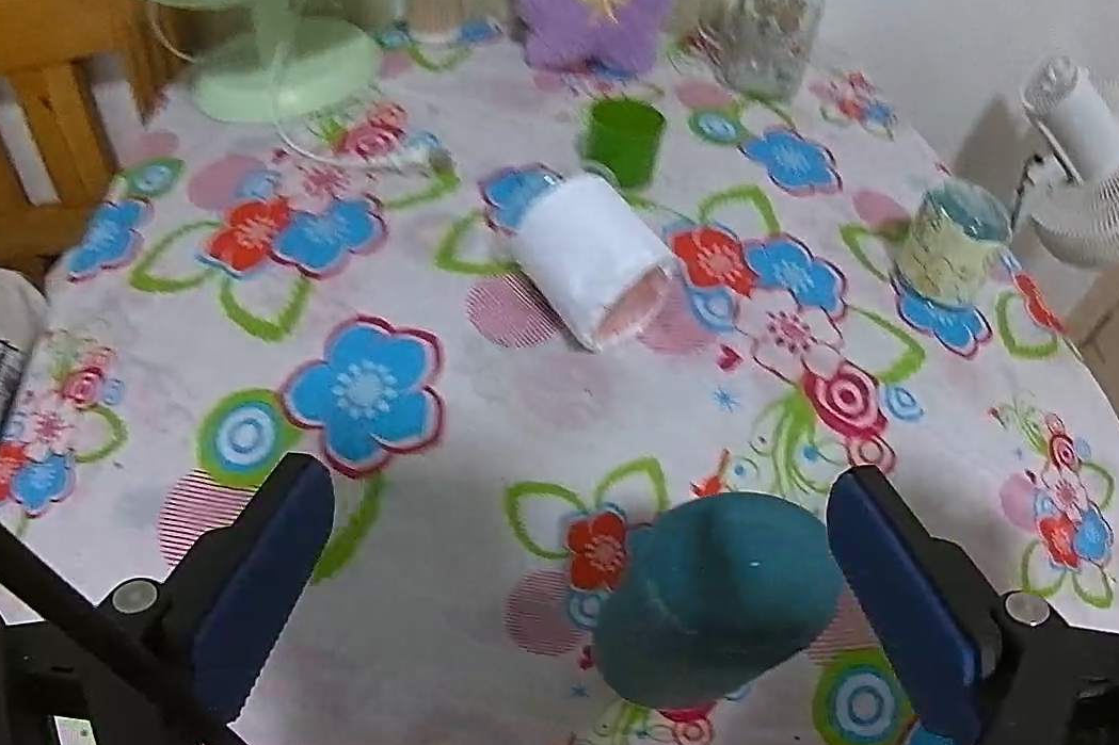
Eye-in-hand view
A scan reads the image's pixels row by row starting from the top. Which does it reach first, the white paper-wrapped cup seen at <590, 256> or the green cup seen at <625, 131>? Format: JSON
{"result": "the green cup"}
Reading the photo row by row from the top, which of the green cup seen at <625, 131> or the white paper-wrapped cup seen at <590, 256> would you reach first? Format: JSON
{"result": "the green cup"}
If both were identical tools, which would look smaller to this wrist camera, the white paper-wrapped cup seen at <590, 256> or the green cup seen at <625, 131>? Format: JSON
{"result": "the green cup"}
